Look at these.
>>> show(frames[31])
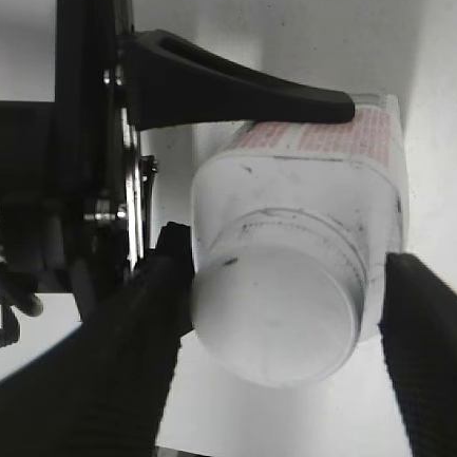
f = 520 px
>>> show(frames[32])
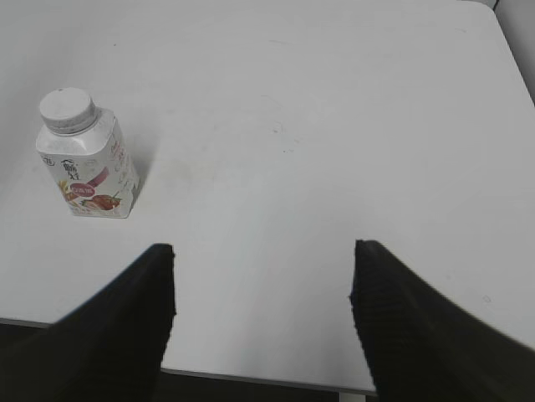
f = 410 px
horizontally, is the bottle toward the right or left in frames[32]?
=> Left
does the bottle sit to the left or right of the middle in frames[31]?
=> Right
